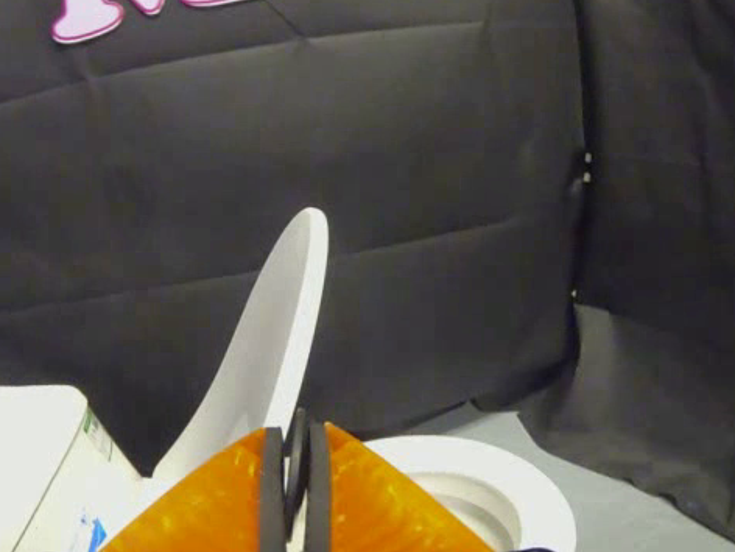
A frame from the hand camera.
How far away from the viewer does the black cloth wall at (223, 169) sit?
Approx. 78.8 cm.
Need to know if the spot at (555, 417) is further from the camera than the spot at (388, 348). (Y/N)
Y.
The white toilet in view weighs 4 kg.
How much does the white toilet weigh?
4 kg
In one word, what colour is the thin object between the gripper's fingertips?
Black
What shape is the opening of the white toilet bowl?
Rounded oval
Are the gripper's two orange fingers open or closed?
Closed or nearly closed
